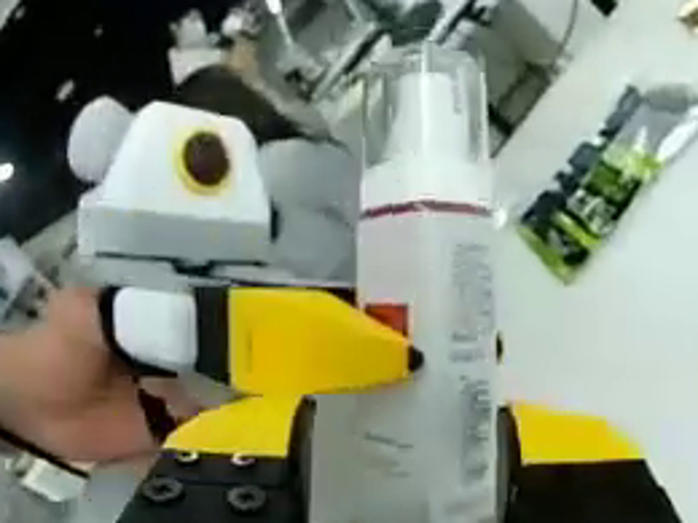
I'm trying to figure out if the spot at <81, 341> or the spot at <441, 454> is closer to the camera. Which?
A: the spot at <441, 454>
B: the spot at <81, 341>
-> A
Camera distance of the spot at <422, 387>?
A: 115 millimetres
B: 235 millimetres
-> A
What depth would a depth sensor at the camera report for the spot at <165, 395>?
A: 225 millimetres
B: 499 millimetres
C: 335 millimetres
-> A
Range to the spot at <267, 390>?
A: 127 millimetres
B: 64 millimetres
C: 251 millimetres
D: 32 millimetres
-> A
Could you work out the distance between the spot at <165, 395> and the spot at <267, 390>?
A: 59 millimetres
B: 118 millimetres
-> B
